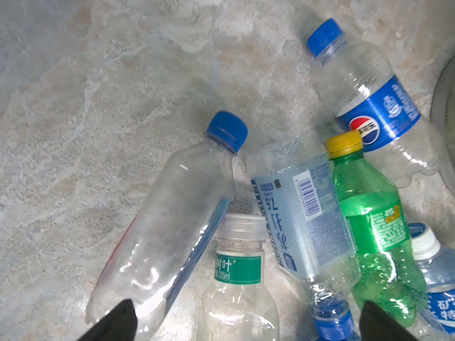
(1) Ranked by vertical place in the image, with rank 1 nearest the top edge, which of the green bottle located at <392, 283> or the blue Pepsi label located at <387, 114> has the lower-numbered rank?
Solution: the blue Pepsi label
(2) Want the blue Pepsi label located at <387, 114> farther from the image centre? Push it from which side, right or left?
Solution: left
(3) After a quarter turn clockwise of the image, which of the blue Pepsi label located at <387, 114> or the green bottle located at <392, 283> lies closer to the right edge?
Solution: the blue Pepsi label
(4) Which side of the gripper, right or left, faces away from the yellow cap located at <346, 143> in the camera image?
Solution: left
